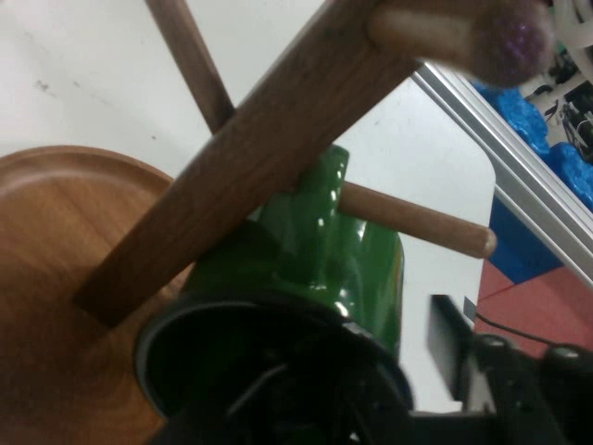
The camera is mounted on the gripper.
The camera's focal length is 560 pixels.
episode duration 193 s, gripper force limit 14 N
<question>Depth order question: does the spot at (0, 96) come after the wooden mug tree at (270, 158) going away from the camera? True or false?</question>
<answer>True.</answer>
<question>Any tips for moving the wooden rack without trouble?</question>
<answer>Steady the upright post and move it slowly so it doesn't tip or knock anything off its pegs.</answer>
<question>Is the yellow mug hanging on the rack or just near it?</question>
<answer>There's no yellow mug in view; the mug by the rack is green.</answer>
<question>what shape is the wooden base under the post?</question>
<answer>It's round, like a flat disc with a raised rim.</answer>
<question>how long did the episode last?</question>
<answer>The episode lasted 193 s.</answer>
